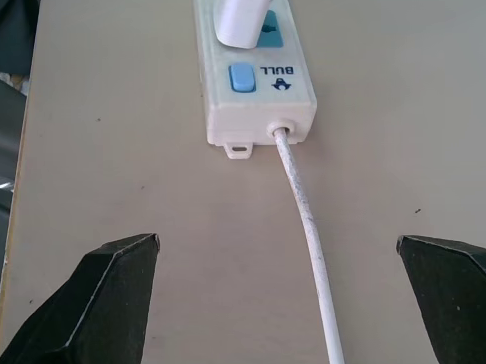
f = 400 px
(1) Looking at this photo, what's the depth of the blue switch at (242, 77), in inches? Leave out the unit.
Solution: 8.0
